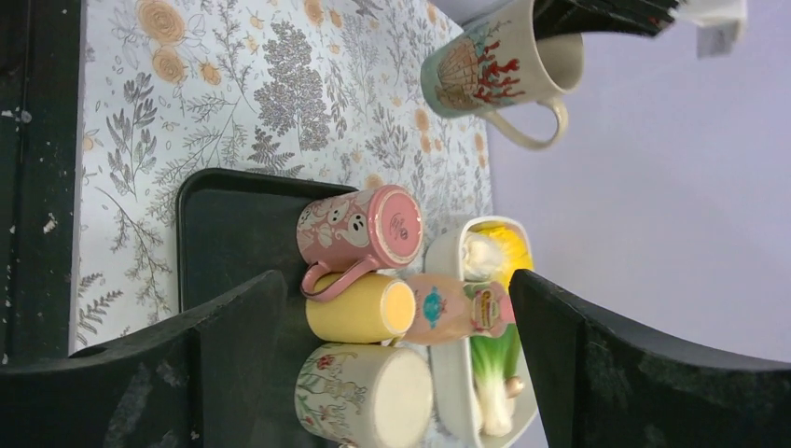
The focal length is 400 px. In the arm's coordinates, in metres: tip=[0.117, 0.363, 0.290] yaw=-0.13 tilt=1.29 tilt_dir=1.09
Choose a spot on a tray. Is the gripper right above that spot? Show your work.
Tray: pixel (240, 207)
Going straight down, the gripper lands at: (138, 308)
Offset right in the picture ≈ 0.076 m
Offset up in the picture ≈ 0.102 m
Picture right, in the arm's axes = (cos(yaw), sin(yaw)) = (cos(-0.13), sin(-0.13)) = (0.992, -0.130)
Picture up, in the arm's axes = (-sin(yaw), cos(yaw)) = (0.130, 0.992)
Move = offset right × picture right + offset up × picture up = 0.076 × (0.992, -0.130) + 0.102 × (0.130, 0.992) = (0.089, 0.091) m
Target = tip + move = (0.117, 0.363) + (0.089, 0.091) = (0.206, 0.454) m
Distance to move = √(0.089² + 0.091²) = 0.127 m
Lined up (within 0.02 m)? 0.127 ≥ 0.02, so no
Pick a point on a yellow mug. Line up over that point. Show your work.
Yellow mug: pixel (369, 315)
Going straight down, the gripper lands at: (138, 308)
Offset right in the picture ≈ 0.180 m
Offset up in the picture ≈ -0.003 m
Picture right, in the arm's axes = (cos(yaw), sin(yaw)) = (cos(-0.13), sin(-0.13)) = (0.992, -0.130)
Picture up, in the arm's axes = (-sin(yaw), cos(yaw)) = (0.130, 0.992)
Move = offset right × picture right + offset up × picture up = 0.180 × (0.992, -0.130) + (-0.003) × (0.130, 0.992) = (0.178, -0.026) m
Target = tip + move = (0.117, 0.363) + (0.178, -0.026) = (0.295, 0.337) m
Distance to move = √(0.178² + (-0.026)²) = 0.180 m
Lined up before the move (within 0.02 m)? 0.180 ≥ 0.02, so no
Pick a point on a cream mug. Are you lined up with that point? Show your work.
Cream mug: pixel (495, 70)
Going straight down, the gripper lands at: (138, 308)
Offset right in the picture ≈ 0.180 m
Offset up in the picture ≈ 0.204 m
Picture right, in the arm's axes = (cos(yaw), sin(yaw)) = (cos(-0.13), sin(-0.13)) = (0.992, -0.130)
Picture up, in the arm's axes = (-sin(yaw), cos(yaw)) = (0.130, 0.992)
Move = offset right × picture right + offset up × picture up = 0.180 × (0.992, -0.130) + 0.204 × (0.130, 0.992) = (0.205, 0.179) m
Target = tip + move = (0.117, 0.363) + (0.205, 0.179) = (0.322, 0.542) m
Distance to move = √(0.205² + 0.179²) = 0.272 m
Lined up (within 0.02 m)? 0.272 ≥ 0.02, so no
